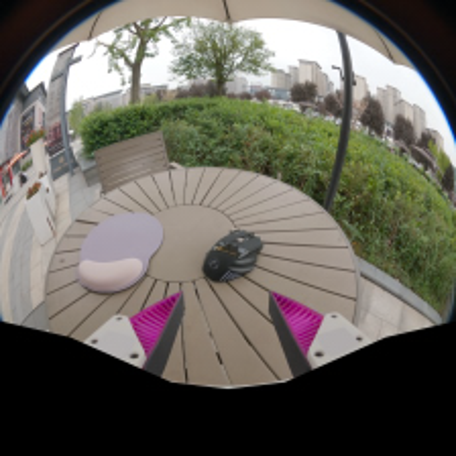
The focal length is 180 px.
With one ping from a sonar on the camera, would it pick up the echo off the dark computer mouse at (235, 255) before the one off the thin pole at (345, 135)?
yes
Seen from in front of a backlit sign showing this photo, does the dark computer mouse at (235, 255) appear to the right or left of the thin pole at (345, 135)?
left
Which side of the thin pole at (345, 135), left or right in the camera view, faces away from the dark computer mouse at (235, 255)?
right
